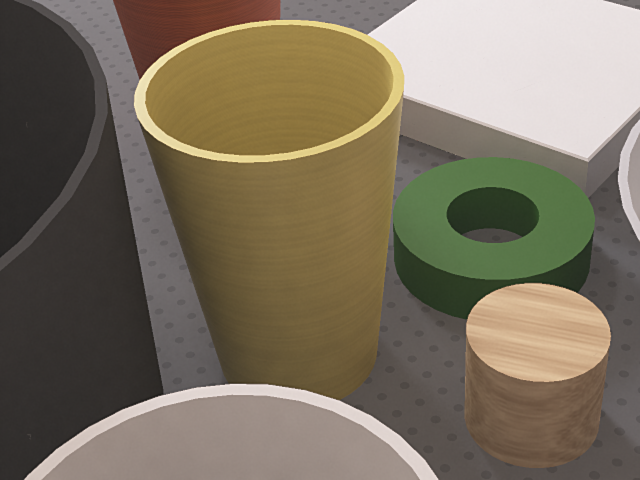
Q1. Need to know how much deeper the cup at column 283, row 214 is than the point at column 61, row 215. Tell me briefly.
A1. Depth difference is 4.3 cm.

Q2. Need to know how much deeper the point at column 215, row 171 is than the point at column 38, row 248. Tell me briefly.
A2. Depth difference is 4.2 cm.

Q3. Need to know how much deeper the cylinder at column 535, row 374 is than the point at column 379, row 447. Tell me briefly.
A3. Depth difference is 9.0 cm.

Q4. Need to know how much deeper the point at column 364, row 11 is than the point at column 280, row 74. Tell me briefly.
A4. Depth difference is 21.2 cm.

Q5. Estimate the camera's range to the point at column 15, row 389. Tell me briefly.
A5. 24.7 cm, roughly.

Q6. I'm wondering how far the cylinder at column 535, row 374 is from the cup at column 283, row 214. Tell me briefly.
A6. They're about 8.2 cm apart.

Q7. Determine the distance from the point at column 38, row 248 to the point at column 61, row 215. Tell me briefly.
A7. My estimate is 1.0 cm.

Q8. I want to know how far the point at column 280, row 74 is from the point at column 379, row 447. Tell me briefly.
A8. It's about 15.6 cm.

